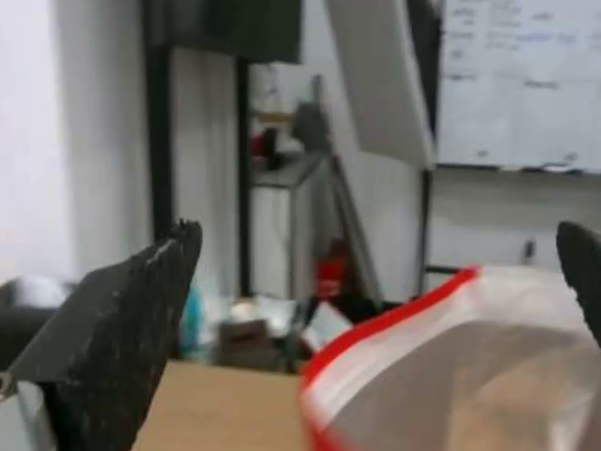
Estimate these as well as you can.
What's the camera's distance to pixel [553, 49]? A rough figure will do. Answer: 2.4 m
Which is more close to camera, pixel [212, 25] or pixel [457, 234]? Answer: Pixel [212, 25]
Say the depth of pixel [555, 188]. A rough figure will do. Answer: 2.7 m
